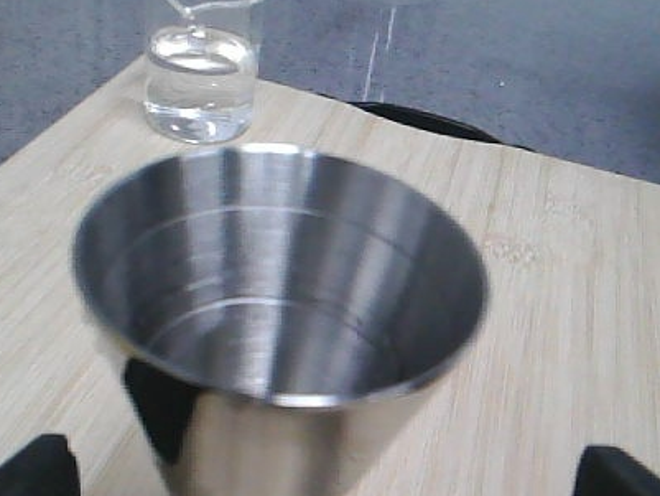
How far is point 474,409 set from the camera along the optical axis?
24.0 cm

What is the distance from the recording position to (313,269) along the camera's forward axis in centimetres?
11.7

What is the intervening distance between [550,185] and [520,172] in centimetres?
1.4

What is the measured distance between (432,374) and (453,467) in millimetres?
149

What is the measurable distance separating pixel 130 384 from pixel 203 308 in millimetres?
29

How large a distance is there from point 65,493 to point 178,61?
0.776 feet

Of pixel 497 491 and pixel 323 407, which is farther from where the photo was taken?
pixel 497 491

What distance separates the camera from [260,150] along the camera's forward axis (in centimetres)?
11.0

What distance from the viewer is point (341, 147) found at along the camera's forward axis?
1.162 ft

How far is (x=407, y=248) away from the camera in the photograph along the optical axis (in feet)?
0.357

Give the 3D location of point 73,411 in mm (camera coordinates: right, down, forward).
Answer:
(-68, 43, 216)

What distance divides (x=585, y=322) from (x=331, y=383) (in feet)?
0.607

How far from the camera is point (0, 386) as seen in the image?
0.220 meters

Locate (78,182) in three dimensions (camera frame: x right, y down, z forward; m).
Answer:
(-0.093, -0.024, 0.301)

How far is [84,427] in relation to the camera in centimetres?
21.3

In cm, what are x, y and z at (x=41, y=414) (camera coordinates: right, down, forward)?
(-7.6, 4.4, 21.4)

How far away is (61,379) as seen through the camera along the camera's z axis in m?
0.225

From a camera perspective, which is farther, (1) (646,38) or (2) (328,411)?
(1) (646,38)

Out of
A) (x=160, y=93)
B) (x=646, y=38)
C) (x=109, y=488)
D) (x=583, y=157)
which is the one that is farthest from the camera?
(x=646, y=38)

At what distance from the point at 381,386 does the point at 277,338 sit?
0.70 inches

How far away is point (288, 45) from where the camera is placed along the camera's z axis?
478 millimetres

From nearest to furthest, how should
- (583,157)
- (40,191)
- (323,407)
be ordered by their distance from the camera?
1. (323,407)
2. (40,191)
3. (583,157)

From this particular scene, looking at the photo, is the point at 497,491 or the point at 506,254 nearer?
the point at 497,491
